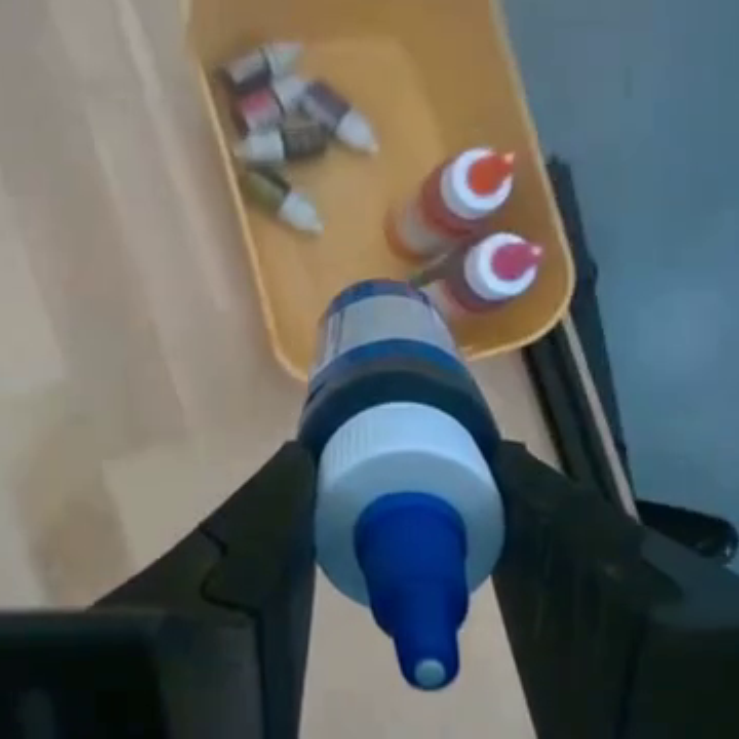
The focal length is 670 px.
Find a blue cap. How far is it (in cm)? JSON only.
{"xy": [409, 524], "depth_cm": 8.7}
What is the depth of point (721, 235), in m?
1.40
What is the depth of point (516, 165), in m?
0.32
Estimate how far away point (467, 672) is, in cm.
37.1
